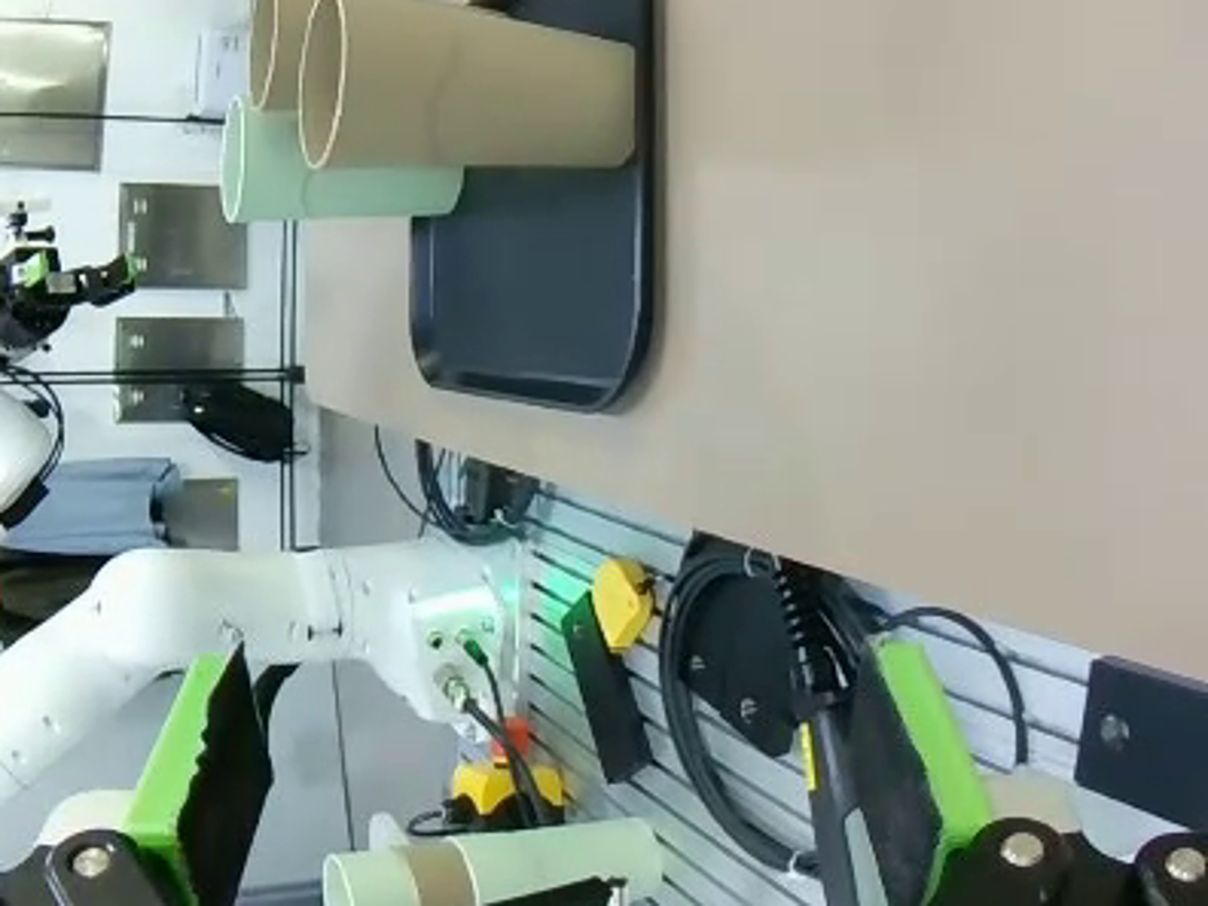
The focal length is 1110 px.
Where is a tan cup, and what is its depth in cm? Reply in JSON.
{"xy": [416, 83], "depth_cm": 47.7}
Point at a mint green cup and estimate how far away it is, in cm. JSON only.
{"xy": [266, 175], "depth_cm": 69.4}
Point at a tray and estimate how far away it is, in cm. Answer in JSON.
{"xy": [538, 273], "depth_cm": 65.6}
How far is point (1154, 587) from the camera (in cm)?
28.2
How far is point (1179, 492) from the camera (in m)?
0.276
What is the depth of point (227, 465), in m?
4.391
